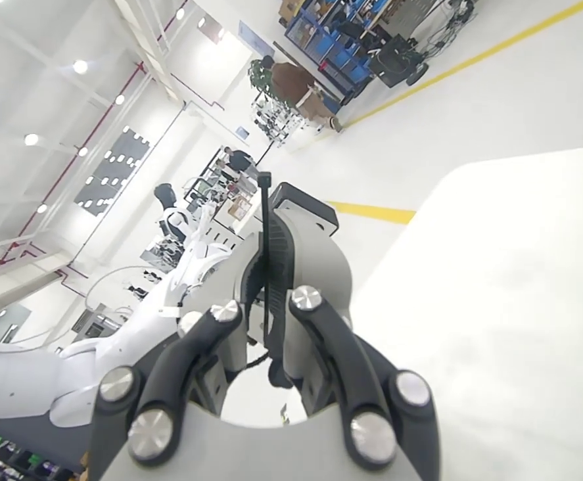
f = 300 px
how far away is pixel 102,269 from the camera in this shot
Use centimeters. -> I'd estimate 639.6 cm.
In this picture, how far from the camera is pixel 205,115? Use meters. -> I'd estimate 6.430 m.
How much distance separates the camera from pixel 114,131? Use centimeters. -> 619.0 cm.
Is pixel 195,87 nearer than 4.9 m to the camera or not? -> no
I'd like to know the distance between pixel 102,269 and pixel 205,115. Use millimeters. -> Somewhere around 4277 mm.
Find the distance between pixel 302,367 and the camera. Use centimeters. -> Estimated at 9.1 cm.
